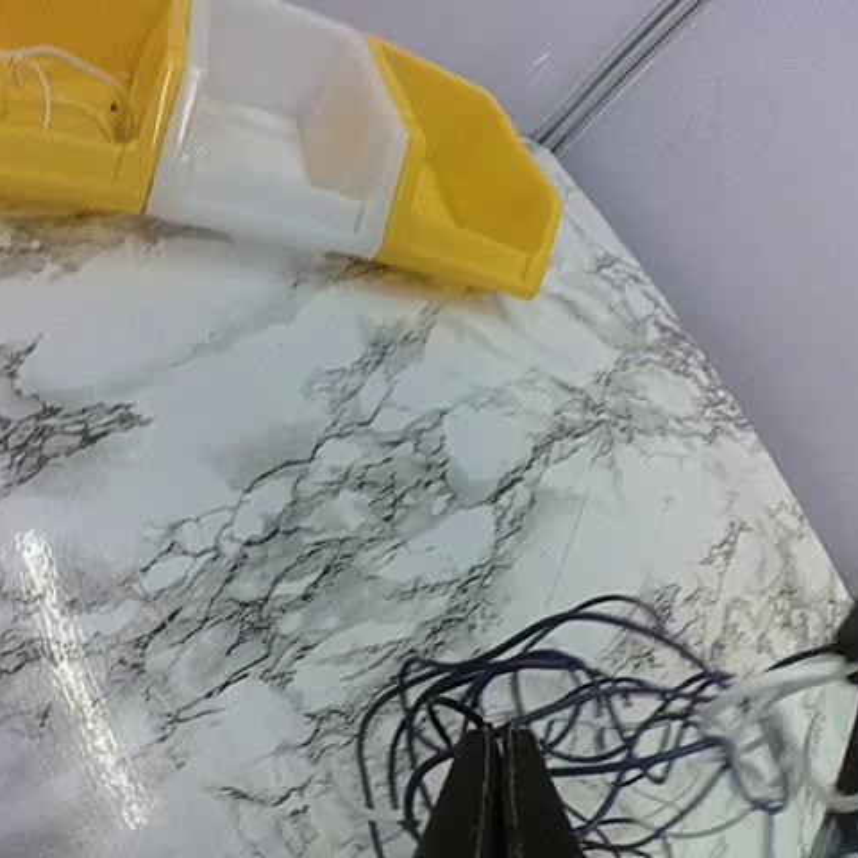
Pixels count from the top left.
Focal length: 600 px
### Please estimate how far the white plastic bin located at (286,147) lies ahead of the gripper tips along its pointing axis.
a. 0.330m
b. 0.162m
a

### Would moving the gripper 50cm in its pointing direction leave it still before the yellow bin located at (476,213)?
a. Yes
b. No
b

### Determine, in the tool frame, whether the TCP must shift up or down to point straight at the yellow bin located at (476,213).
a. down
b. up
b

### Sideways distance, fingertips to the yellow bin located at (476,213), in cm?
1.5cm left.

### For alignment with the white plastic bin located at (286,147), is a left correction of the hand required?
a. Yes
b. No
a

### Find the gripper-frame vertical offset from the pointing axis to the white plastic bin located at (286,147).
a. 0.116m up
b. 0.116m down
a

